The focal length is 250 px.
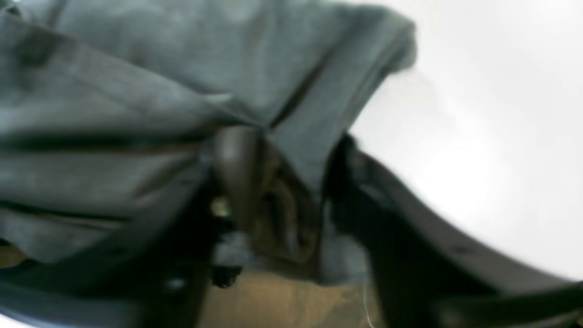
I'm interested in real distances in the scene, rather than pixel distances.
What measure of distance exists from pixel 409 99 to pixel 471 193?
0.053 m

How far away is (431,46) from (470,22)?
0.017 meters

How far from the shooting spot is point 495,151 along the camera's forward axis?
11.0 centimetres

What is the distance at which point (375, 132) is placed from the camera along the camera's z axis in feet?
0.365

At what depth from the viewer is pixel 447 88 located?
106 mm

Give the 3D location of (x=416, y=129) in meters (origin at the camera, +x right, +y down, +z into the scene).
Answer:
(0.055, -0.016, 0.110)

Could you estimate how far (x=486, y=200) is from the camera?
11.4 centimetres

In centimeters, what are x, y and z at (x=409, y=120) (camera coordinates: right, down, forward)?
(5.2, -1.9, 11.0)

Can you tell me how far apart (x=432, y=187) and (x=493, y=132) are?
34 mm

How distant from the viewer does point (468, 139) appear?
0.360ft

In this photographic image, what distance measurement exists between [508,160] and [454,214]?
0.108 feet

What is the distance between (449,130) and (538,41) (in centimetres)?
4.9

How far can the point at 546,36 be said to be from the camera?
100 mm

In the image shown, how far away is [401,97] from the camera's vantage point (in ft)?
0.353

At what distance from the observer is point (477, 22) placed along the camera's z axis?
10.1cm

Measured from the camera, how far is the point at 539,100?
105 millimetres

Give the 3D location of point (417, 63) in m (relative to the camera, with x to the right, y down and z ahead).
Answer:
(0.053, -0.042, 0.105)

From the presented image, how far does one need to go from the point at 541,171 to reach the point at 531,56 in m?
0.051
